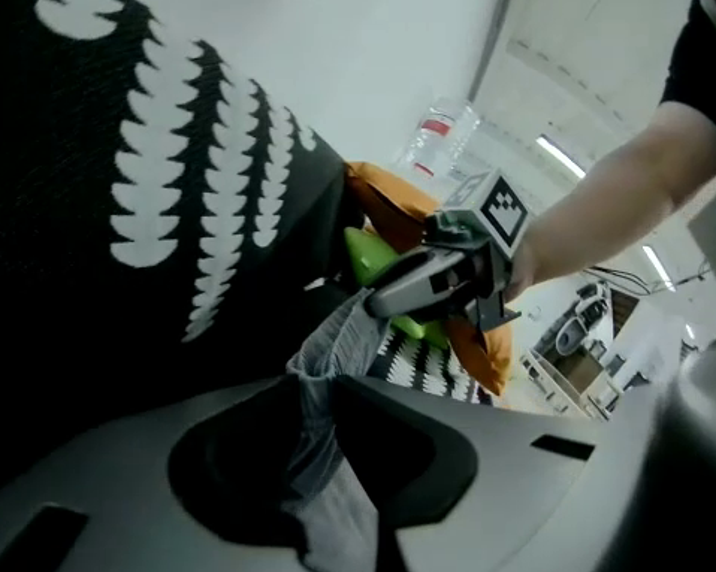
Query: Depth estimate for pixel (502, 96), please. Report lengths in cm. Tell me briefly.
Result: Pixel (502, 96) has a depth from the camera of 232.2 cm.
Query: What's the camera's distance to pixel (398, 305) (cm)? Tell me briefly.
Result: The camera sees pixel (398, 305) at a depth of 20.0 cm.
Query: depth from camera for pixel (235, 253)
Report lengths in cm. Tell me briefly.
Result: From where the picture was taken, pixel (235, 253) is about 20.5 cm away.
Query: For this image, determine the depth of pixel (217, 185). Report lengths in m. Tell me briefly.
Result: Looking through the camera, pixel (217, 185) is about 0.151 m away.
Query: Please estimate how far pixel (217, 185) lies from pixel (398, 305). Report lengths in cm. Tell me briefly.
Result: Straight-line distance, pixel (217, 185) to pixel (398, 305): 18.6 cm.
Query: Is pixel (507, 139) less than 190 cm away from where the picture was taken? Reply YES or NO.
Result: NO.
